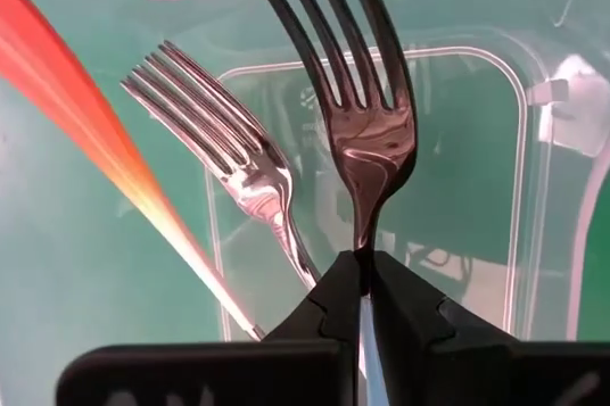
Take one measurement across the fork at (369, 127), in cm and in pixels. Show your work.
True size ≈ 2.6 cm
Endpoints: (329, 141), (415, 113)
Size in the image = √((415 - 329)² + (141 - 113)²) = 90 px
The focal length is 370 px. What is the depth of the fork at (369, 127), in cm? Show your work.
Distance from the camera = focal length · true size / size in the image = 370 · 2.6 / 90 = 10.7 cm
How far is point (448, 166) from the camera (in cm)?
13.7
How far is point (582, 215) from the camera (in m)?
0.125
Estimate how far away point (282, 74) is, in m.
0.155
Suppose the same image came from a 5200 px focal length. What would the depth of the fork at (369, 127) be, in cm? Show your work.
Distance from the camera = focal length · true size / size in the image = 5200 · 2.6 / 90 = 150.2 cm
